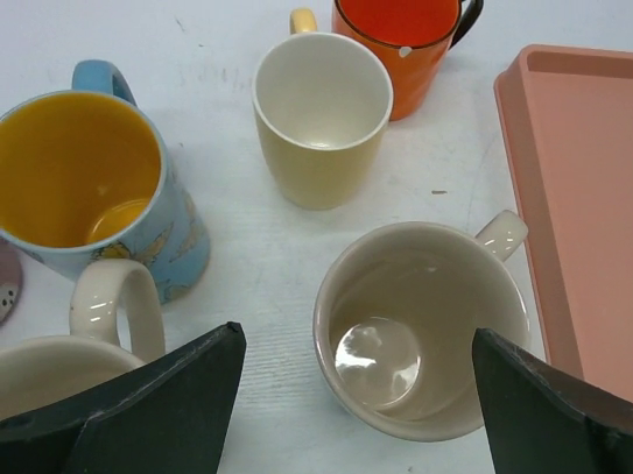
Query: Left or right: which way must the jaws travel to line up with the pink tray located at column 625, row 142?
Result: right
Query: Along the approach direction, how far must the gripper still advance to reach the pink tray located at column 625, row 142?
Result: ~26.6 centimeters
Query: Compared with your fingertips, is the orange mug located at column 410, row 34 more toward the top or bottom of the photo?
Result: top
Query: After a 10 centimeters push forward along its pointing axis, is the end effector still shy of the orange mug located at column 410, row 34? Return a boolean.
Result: true
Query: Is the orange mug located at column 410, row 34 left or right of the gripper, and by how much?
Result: right 3.3 centimeters
